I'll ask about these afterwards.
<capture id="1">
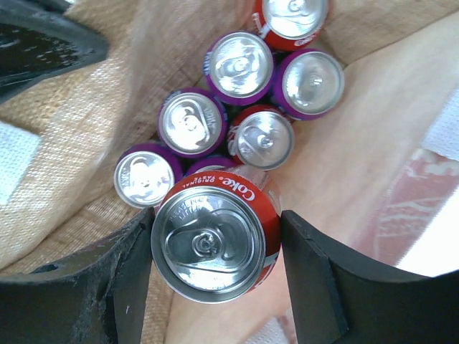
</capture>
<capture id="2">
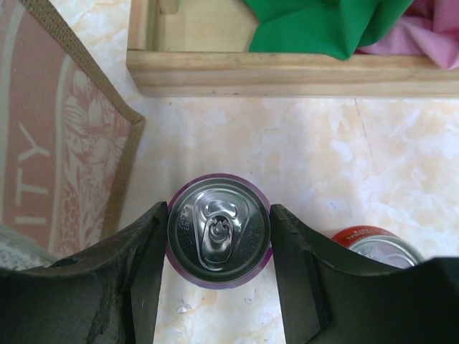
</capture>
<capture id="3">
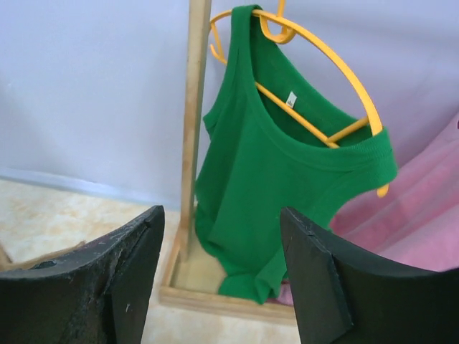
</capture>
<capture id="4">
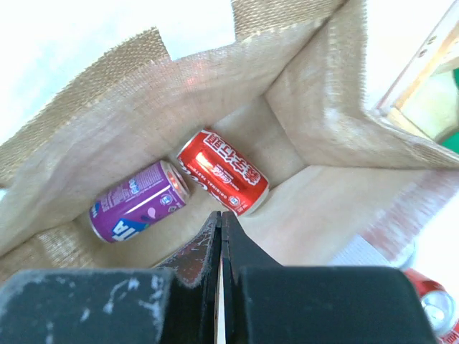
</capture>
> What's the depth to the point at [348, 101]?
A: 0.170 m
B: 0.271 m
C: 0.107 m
A
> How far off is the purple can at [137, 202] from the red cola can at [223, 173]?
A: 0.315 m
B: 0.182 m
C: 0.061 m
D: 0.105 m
D
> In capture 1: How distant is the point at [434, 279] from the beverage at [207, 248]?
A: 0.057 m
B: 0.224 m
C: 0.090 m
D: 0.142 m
C
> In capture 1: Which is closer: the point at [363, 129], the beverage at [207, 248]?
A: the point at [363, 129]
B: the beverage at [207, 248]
B
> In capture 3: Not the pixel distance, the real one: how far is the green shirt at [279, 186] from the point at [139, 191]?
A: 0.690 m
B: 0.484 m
B
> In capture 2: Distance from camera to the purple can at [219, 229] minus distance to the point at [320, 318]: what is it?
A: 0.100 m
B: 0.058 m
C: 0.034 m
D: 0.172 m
B
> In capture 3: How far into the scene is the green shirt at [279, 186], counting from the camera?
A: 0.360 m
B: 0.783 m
A
